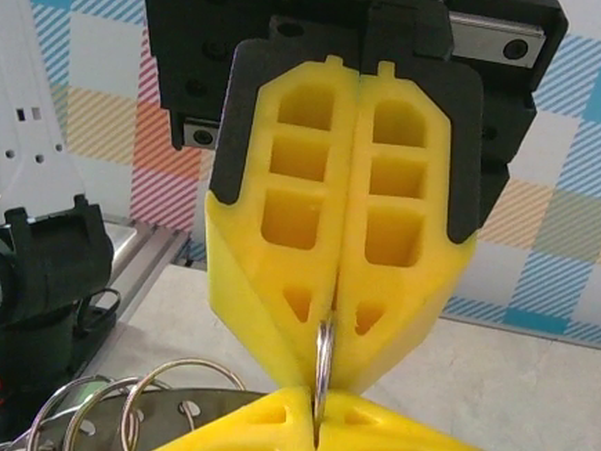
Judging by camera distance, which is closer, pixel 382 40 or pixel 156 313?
pixel 382 40

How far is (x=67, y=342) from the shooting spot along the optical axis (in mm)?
415

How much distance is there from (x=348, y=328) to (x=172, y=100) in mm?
86

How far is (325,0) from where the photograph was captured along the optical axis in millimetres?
119

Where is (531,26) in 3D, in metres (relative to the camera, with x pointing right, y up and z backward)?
(0.057, 0.049, -0.132)

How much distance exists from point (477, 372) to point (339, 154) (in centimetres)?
51.4

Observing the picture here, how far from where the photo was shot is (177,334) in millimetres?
523

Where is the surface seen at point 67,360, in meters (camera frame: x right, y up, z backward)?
(-0.182, -0.105, -0.425)

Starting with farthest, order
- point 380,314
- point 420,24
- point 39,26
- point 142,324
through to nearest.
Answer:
point 39,26, point 142,324, point 420,24, point 380,314

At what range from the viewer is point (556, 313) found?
73.3 centimetres

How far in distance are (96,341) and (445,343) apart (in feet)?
1.178

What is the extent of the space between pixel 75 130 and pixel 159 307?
0.274 m

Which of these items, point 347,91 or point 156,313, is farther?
point 156,313

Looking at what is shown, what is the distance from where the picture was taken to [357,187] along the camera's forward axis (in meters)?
0.100

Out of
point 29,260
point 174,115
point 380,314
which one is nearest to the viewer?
point 380,314

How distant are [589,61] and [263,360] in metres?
0.639

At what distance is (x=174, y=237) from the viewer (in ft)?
2.319

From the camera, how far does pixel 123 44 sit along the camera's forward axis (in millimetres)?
633

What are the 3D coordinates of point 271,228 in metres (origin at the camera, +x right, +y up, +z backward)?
(-0.005, -0.001, -0.102)

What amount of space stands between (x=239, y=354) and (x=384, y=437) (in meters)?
0.453

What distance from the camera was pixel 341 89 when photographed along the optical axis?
0.107 m

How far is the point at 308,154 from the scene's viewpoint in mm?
103
